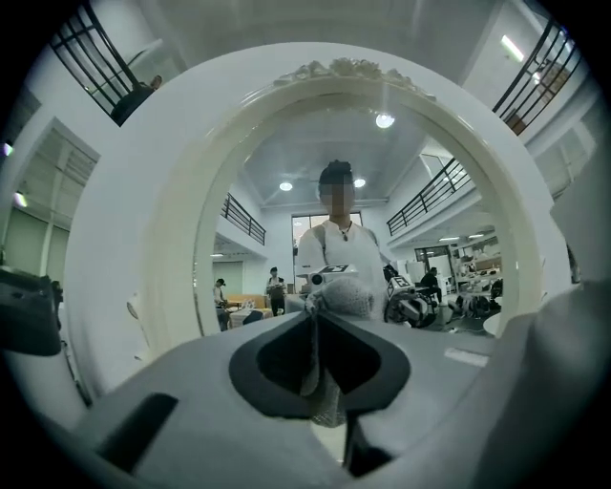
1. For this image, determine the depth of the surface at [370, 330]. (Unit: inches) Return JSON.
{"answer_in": 2.7}
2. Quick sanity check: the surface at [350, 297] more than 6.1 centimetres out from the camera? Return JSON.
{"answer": true}
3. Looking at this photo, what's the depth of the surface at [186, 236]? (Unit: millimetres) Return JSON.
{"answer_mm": 122}
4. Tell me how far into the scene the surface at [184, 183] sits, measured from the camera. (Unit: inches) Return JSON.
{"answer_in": 4.9}
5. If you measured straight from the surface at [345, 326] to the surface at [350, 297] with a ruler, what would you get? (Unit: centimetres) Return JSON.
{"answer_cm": 3.4}
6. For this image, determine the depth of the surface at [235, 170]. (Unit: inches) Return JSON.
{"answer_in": 6.8}
